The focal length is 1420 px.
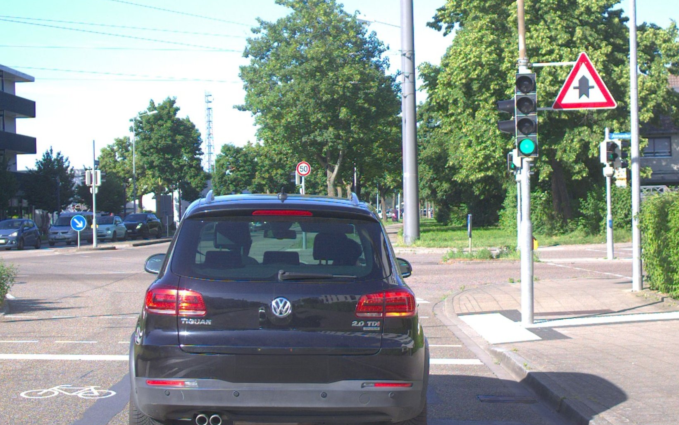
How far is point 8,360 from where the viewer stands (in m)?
14.4

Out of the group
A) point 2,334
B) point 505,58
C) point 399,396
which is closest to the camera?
point 399,396

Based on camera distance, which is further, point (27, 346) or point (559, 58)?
point (559, 58)

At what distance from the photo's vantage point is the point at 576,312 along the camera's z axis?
67.6ft

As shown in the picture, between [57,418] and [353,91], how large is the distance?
182ft

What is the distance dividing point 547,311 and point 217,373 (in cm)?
1323

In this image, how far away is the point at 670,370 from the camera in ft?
41.5

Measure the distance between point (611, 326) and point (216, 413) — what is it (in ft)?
35.4

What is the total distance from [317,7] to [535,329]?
50.4 m

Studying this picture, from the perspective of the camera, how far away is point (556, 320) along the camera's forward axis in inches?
749

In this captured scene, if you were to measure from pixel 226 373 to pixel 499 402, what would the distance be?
4.48 m

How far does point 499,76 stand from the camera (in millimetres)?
47928

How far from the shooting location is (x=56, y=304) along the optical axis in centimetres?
2280

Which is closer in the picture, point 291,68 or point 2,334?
point 2,334

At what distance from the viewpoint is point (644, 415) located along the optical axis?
397 inches

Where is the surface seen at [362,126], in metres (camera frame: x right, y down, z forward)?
(1.10, -4.01, 66.89)

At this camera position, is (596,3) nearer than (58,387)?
No

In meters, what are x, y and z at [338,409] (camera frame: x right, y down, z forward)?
(-0.01, 1.10, 7.95)

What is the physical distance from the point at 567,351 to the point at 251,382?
23.4 feet

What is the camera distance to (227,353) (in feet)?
26.2

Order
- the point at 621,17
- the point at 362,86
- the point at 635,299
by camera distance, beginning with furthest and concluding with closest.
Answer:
the point at 362,86
the point at 621,17
the point at 635,299

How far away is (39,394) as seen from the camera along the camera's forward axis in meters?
11.9

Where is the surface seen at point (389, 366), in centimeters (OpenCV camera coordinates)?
(29, 87, 812)
